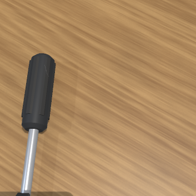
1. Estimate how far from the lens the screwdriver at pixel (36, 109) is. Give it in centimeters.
23.6 cm from the camera.
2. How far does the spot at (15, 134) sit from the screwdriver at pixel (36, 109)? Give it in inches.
About 1.3 in.
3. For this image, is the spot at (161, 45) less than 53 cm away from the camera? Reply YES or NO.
YES
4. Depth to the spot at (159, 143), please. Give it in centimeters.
Roughly 24.7 cm from the viewpoint.
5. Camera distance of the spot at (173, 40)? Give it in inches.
11.2 in, roughly.
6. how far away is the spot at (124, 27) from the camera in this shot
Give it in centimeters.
I'd say 28.9 cm.
